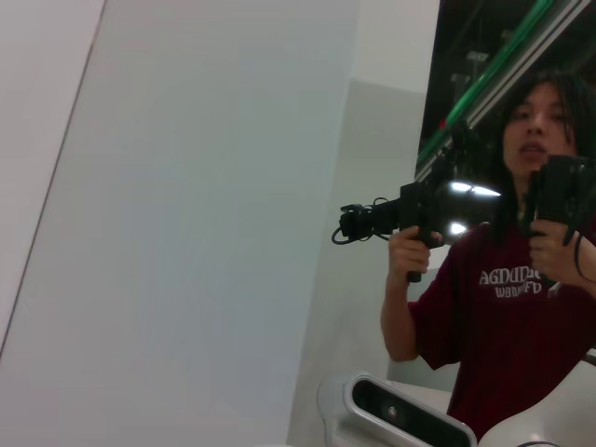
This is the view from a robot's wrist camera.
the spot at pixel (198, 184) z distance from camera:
78.6cm
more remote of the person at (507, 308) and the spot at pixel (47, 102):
the person at (507, 308)
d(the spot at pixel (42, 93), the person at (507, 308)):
78.6cm
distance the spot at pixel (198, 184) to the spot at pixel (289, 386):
30.0cm
